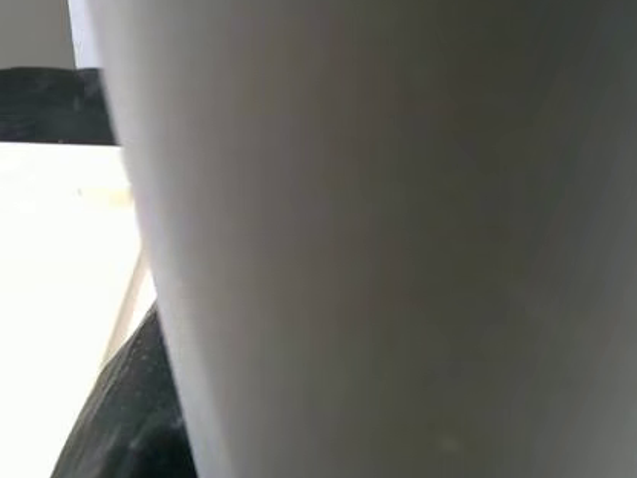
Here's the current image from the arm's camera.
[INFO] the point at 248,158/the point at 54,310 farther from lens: point at 54,310
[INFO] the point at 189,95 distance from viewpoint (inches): 2
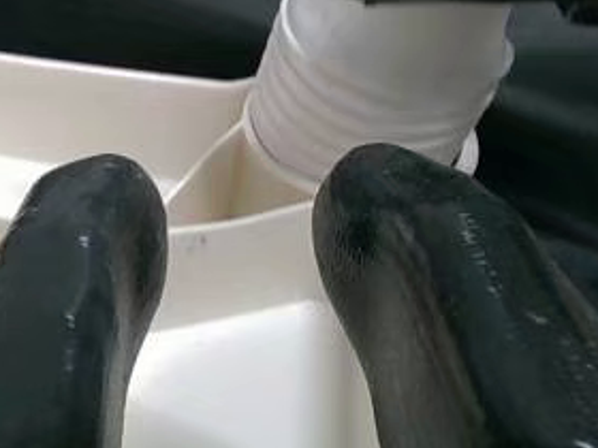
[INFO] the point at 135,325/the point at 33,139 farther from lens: point at 33,139
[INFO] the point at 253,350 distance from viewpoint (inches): 7
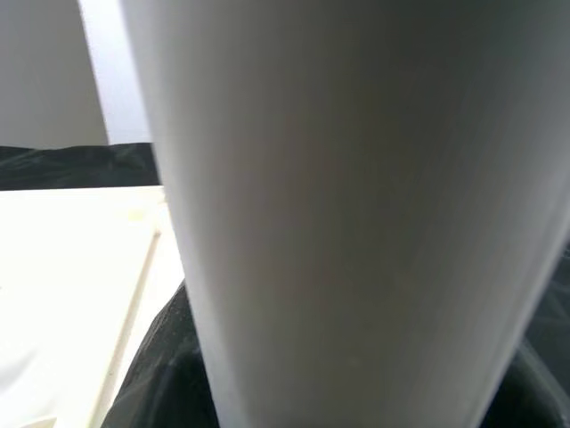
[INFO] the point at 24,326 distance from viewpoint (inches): 10
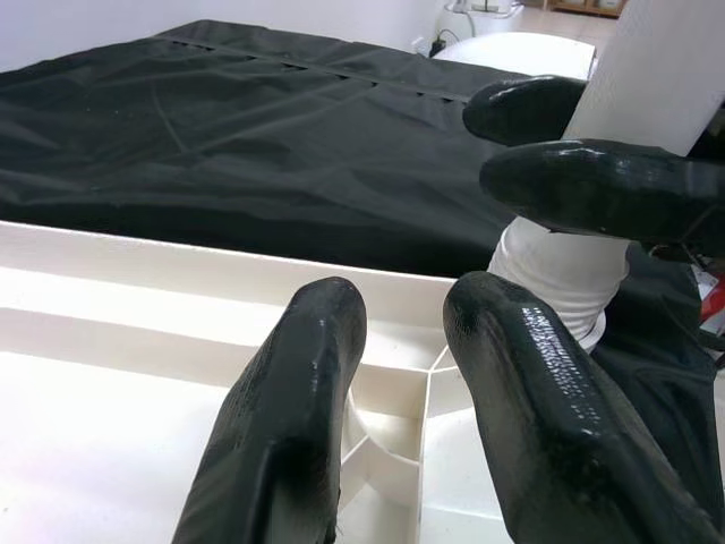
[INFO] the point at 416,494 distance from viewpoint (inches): 6
